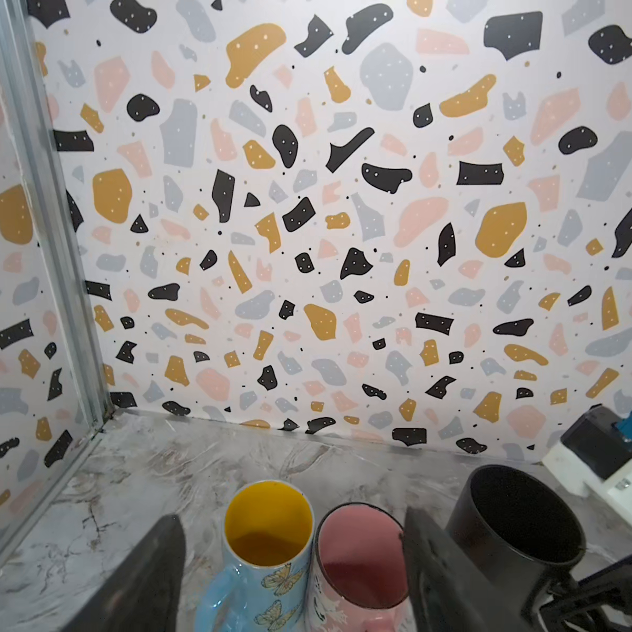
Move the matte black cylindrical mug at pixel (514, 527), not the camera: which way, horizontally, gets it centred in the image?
left

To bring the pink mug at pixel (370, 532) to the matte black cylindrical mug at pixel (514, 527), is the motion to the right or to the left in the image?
right

